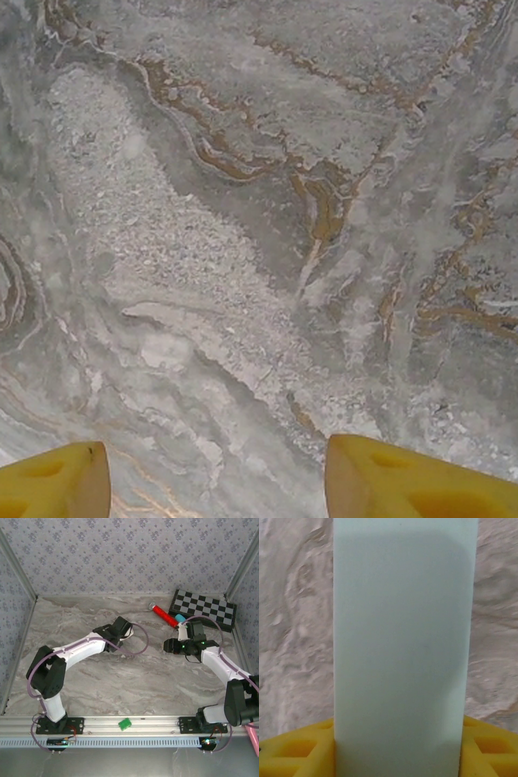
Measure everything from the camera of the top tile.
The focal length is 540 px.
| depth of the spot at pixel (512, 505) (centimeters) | 6.9 |
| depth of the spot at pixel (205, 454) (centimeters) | 20.5 |
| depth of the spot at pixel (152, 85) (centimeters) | 23.8 |
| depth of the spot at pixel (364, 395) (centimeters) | 18.6 |
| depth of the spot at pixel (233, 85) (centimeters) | 22.2 |
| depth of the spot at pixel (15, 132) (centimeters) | 26.8 |
